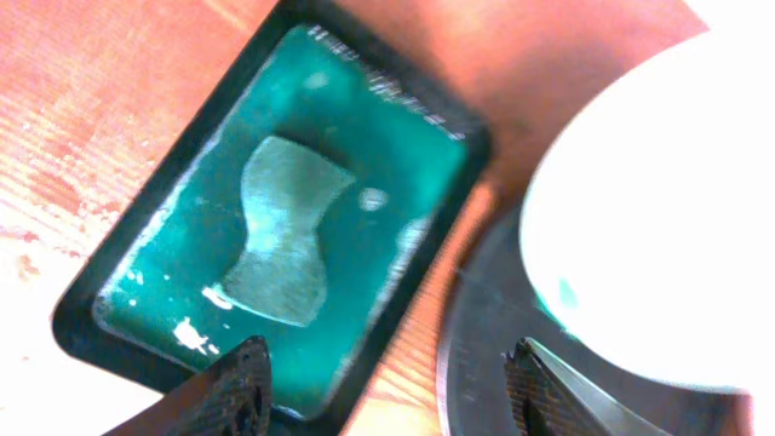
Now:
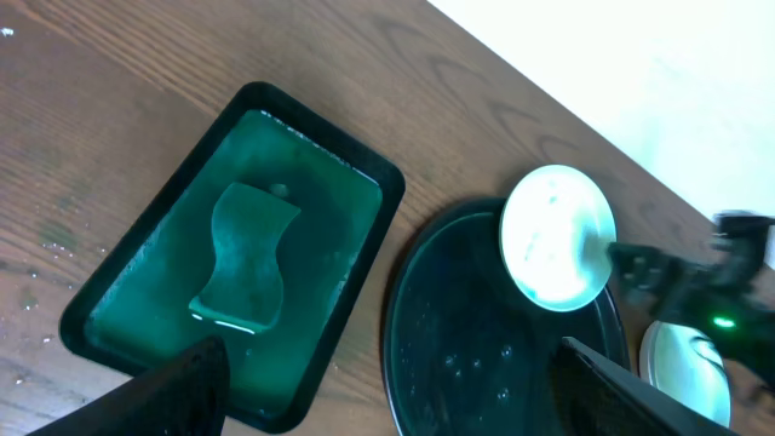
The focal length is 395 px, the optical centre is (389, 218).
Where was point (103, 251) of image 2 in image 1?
[111, 215]
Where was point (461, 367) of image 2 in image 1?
hidden
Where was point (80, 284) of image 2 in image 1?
[86, 255]
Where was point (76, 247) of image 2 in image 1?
[79, 209]
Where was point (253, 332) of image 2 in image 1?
[289, 321]
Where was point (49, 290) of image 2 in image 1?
[51, 259]
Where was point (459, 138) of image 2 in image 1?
[572, 76]
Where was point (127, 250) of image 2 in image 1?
[140, 215]
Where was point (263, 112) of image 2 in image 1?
[311, 30]
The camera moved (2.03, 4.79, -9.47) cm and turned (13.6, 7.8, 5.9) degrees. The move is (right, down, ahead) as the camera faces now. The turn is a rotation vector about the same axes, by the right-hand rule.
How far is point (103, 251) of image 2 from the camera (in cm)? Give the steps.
Same point in image 1: (111, 215)
Lens distortion: small
With the camera's turn undone = (111, 215) rotated by (-13.6, -7.8, -5.9) degrees = (15, 353)
Parallax in y = 353 - 251 = 102 px
Pixels from centre = 353 - 218 = 135 px
Depth = (focal length * move down - pixels from centre * move ahead) / parallax = (395 * 4.79 - 135 * (-9.47)) / 102 = (1892.05 - (-1278.45)) / 102 = 3170.5 / 102 = 31.1 cm
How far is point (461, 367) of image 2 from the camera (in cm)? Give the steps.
Same point in image 1: hidden, so can't triangulate
Estimated depth ~ 41.6 cm
